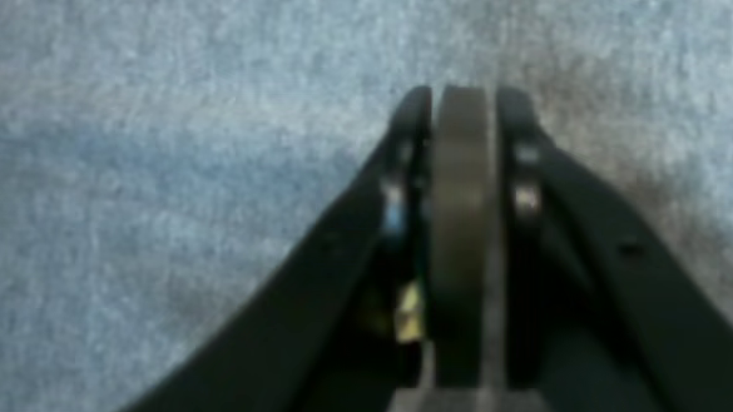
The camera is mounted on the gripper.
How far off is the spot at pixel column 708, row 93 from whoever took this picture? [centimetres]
16.3 centimetres
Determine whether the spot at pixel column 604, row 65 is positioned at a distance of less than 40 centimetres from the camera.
Yes
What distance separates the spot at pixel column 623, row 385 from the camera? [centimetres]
6.8 centimetres
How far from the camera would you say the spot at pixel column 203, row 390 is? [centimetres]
6.7 centimetres
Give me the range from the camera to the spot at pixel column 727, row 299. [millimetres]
160 millimetres
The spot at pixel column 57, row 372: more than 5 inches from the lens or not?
Yes
